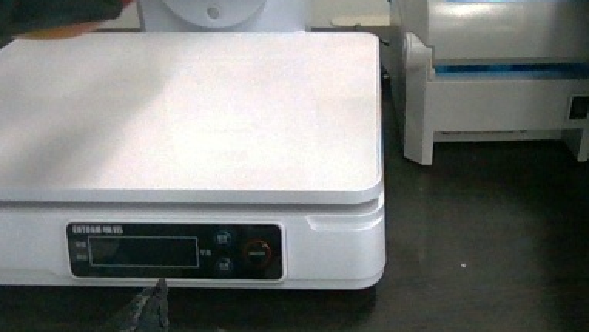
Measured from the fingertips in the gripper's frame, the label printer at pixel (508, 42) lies 4.2 inches right, 3.9 inches down and 16.3 inches forward.
